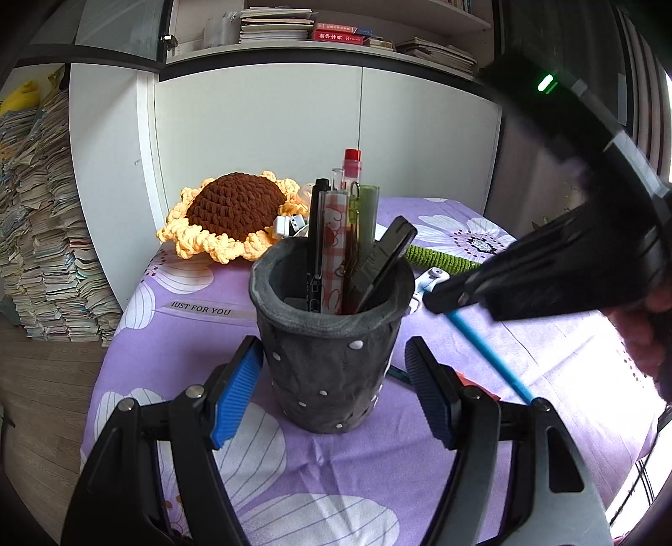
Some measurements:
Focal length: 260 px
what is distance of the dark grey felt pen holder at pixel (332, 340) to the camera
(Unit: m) The camera is 0.084 metres from the dark grey felt pen holder at pixel (332, 340).
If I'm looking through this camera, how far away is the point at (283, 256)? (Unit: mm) 115 millimetres, roughly.
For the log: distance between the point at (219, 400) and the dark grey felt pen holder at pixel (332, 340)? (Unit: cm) About 4.3 centimetres apart.
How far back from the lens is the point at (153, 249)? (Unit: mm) It's about 545 millimetres away.
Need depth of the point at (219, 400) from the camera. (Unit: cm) Its depth is about 6.9 centimetres.
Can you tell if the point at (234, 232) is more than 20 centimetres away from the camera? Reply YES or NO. YES
